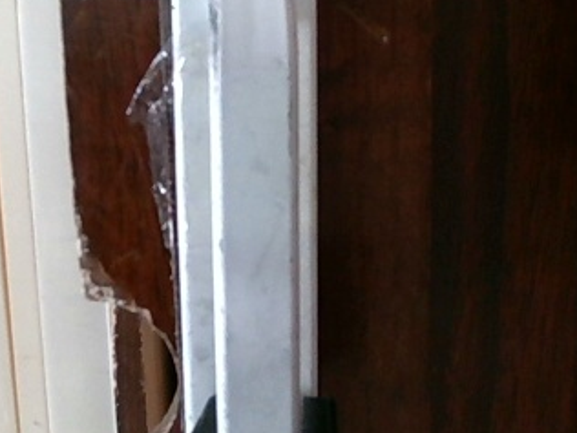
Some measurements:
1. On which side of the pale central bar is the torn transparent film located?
On the left side
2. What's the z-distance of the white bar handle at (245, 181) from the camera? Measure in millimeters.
121 mm
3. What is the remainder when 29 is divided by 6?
The remainder is 5
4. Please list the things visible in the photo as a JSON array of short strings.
["pale grey vertical bar", "dark brown wood-grain surface", "torn clear plastic film", "white vertical strip", "black gripper tips"]
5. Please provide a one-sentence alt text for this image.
A close-up view shows a pale vertical bar against a dark wood-grain surface with torn clear film at its left.
